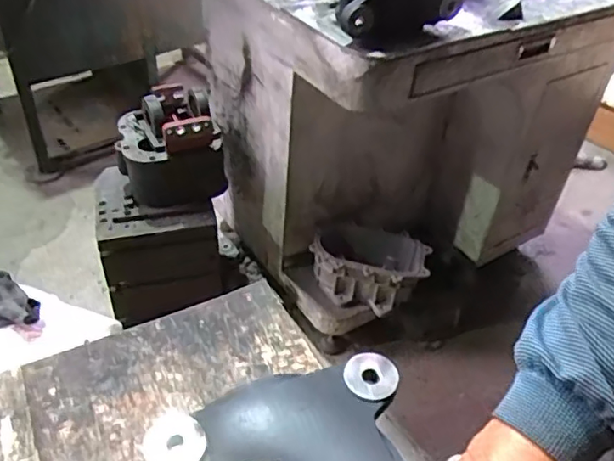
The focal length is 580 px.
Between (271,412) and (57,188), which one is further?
(57,188)

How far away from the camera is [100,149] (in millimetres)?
2267

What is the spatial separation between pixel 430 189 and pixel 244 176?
50.5cm

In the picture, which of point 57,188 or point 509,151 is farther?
point 57,188

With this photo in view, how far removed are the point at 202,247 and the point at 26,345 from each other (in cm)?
49.1

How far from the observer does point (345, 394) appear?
577mm

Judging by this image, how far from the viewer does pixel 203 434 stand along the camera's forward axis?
20.79 inches

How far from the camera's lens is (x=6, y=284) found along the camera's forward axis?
1.084 metres

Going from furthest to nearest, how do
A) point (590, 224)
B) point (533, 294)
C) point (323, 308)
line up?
1. point (590, 224)
2. point (533, 294)
3. point (323, 308)

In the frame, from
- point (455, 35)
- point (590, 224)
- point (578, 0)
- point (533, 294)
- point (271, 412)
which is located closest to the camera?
point (271, 412)

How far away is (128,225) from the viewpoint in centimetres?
134.8

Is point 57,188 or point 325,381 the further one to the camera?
point 57,188

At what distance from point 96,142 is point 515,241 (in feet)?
5.355

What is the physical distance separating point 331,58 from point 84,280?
1.055 m

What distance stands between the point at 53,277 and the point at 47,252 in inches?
4.36

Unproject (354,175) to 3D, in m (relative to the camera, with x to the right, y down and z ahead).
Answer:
(0.116, -0.135, 1.411)

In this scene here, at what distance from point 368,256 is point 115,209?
64.3 centimetres

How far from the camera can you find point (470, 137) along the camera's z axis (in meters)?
1.532

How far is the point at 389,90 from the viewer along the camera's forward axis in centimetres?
102.4

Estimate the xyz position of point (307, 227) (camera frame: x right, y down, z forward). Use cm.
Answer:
(0.2, -0.6, 144.2)

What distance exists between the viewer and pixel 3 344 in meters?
0.997

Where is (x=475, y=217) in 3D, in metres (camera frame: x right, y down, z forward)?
(0.455, -0.035, 1.571)

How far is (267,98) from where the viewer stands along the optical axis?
4.201 feet
